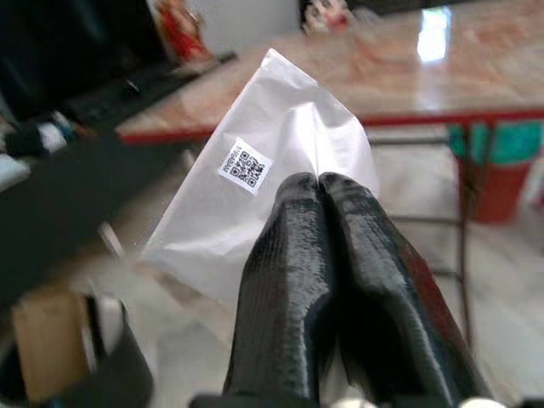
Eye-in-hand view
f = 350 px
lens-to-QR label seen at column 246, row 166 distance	114 mm
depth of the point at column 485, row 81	437 mm
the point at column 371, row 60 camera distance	628 mm
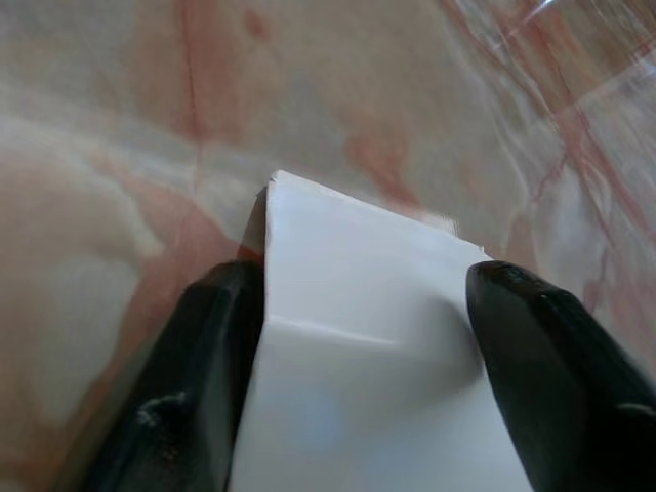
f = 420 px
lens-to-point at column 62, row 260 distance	90 mm
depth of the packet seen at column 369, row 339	86 mm
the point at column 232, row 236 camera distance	112 mm
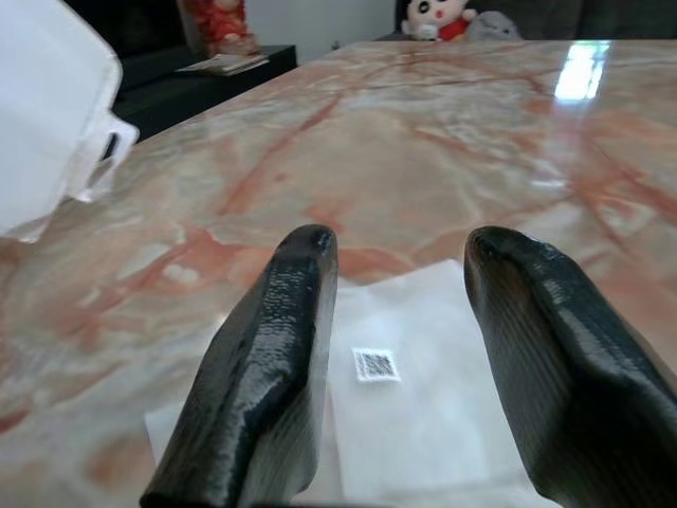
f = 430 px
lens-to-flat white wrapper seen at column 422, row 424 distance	148 mm
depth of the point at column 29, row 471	145 mm
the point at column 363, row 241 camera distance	247 mm
